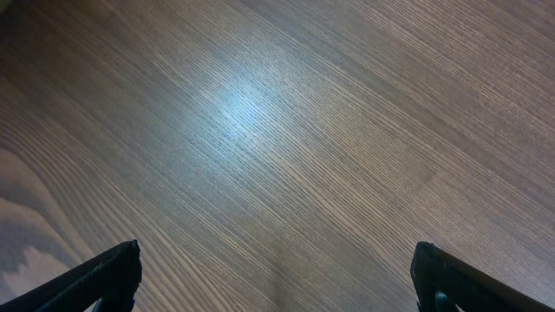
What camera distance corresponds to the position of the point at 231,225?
10.92 inches

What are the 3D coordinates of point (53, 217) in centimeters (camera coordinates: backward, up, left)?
(-28.9, -6.3, 23.3)

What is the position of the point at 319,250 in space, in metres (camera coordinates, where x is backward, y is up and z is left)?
(-0.271, -0.091, -0.040)

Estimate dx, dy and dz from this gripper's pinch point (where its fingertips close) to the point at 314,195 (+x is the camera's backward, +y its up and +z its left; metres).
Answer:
(-0.181, -0.004, -0.036)

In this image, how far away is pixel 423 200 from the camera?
0.887 feet

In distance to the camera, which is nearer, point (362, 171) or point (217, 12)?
point (362, 171)

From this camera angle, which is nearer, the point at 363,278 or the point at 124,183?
the point at 363,278

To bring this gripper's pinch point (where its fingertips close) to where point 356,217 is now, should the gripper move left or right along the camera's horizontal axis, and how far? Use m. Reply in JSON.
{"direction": "right", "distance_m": 0.077}

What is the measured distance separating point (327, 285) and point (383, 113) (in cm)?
17.6

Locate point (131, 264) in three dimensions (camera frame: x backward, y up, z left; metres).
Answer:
(-0.090, -0.035, 0.047)

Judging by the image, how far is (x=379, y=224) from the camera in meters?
0.27

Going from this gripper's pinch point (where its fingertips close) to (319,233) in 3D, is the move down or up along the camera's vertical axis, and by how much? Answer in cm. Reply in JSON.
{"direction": "down", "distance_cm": 4.0}

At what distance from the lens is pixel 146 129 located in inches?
11.52

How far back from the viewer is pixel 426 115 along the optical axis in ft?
0.92

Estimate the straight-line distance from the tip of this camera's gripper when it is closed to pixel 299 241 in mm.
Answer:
185

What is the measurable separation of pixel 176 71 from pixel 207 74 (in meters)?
0.03

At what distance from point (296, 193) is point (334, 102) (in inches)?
3.92

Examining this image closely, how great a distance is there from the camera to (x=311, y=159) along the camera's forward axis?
0.28 meters

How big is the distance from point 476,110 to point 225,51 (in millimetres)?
261

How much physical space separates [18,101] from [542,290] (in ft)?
1.83

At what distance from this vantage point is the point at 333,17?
0.30 m

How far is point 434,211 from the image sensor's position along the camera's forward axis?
269 millimetres

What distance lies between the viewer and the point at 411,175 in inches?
10.77

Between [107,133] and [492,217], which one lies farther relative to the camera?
[107,133]

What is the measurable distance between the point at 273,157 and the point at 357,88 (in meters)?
0.11
